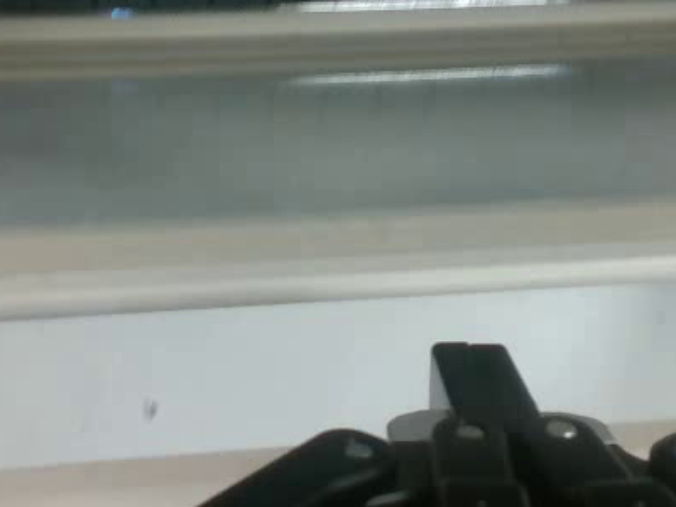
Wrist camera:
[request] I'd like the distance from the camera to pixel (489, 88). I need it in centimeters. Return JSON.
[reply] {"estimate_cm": 47.7}
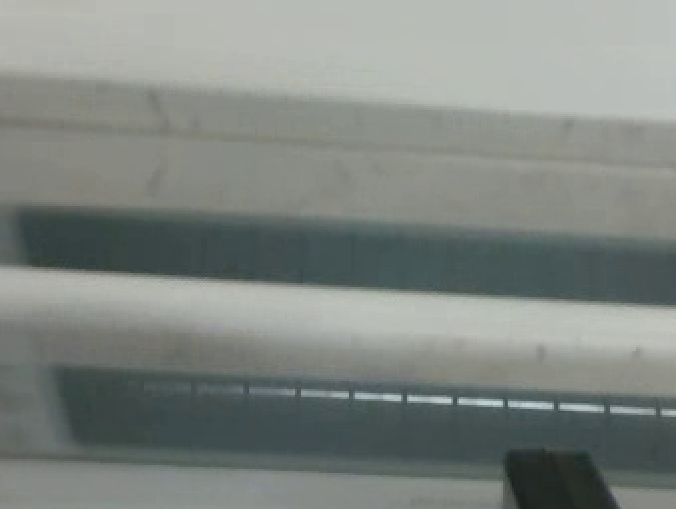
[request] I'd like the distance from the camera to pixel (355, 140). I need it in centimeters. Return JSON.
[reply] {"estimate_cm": 28.9}
